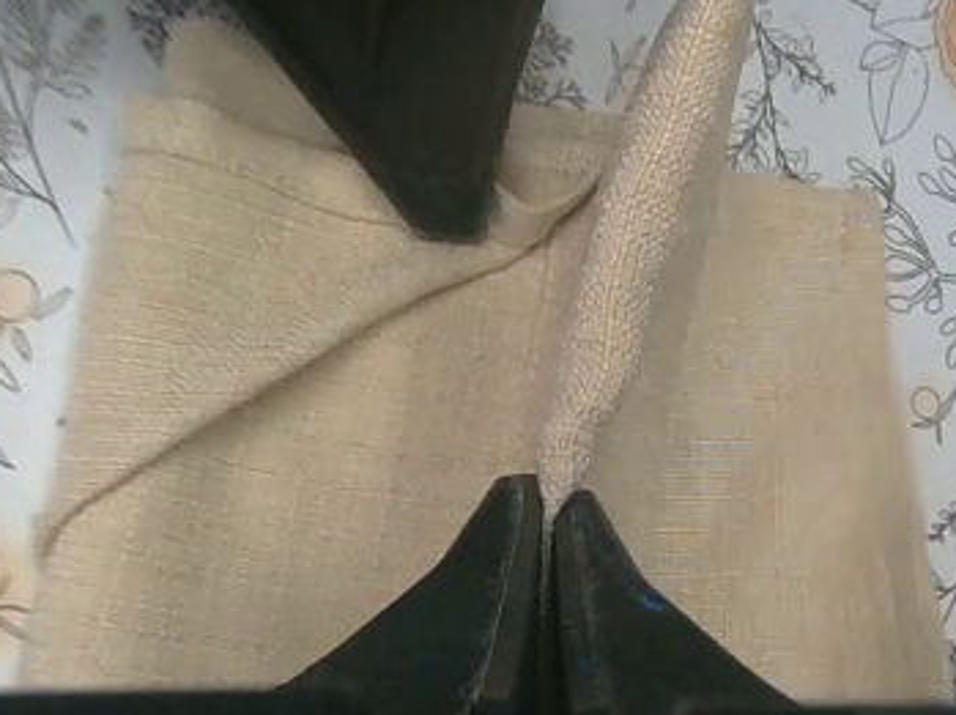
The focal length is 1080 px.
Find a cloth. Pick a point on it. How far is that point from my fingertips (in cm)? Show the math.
Where the fingertips would meet: pixel (546, 510), depth ≈ 14.9 cm
Cloth: pixel (308, 384), depth ≈ 18.2 cm
Ahead = object depth - fingertip depth = 18.2 - 14.9 = 3.3 cm
Right of the fingertips ≈ -4.1 cm
Down from the fingertips ≈ -1.7 cm
Total distance = √(ahead² + right² + down²) = √(3.3² + (-4.1)² + (-1.7)²) = 5.5 cm
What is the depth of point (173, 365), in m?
0.173
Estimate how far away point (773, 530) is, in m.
0.202
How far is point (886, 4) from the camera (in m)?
0.238
